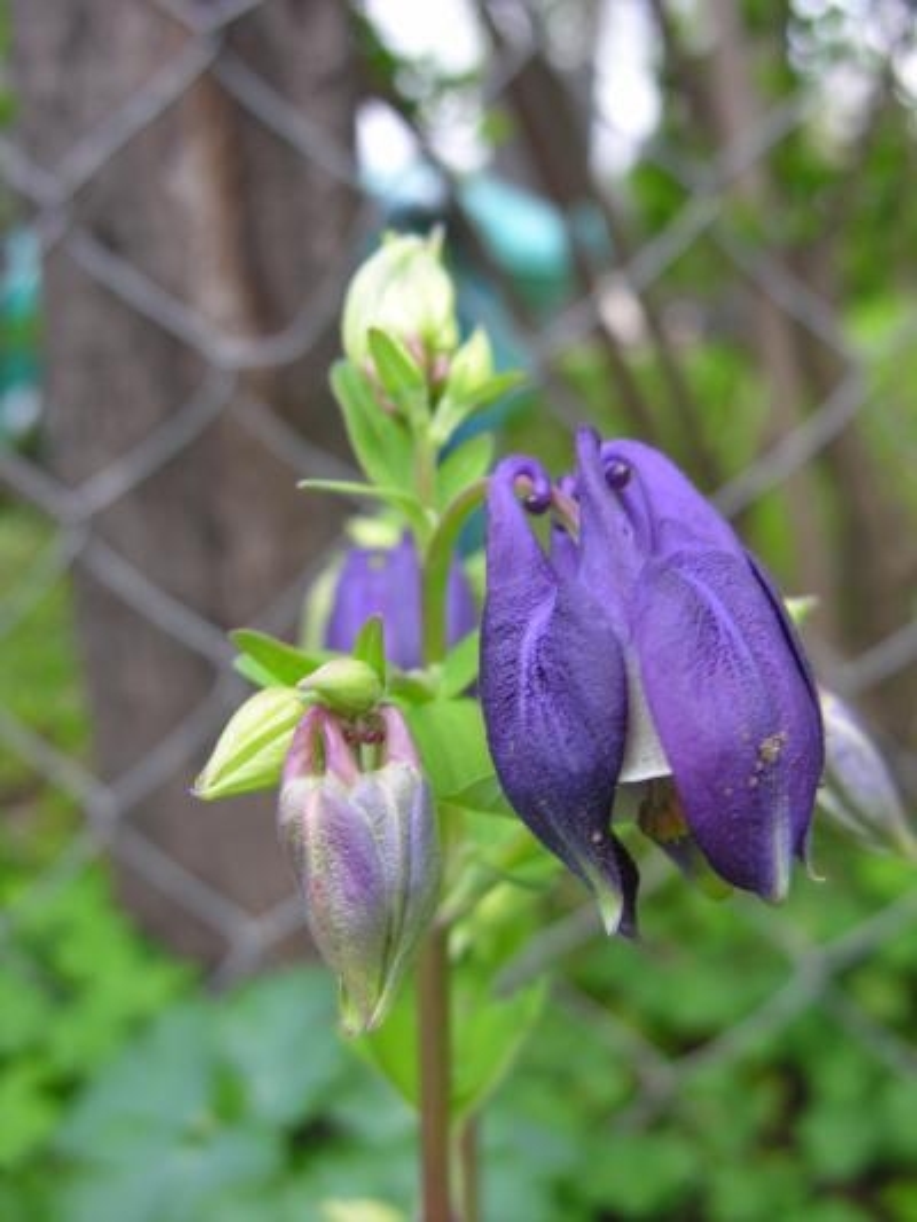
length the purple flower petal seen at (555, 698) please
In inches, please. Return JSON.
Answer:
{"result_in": 1.8}
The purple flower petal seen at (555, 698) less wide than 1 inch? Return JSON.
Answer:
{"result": true}
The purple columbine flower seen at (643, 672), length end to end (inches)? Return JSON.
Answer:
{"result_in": 1.8}
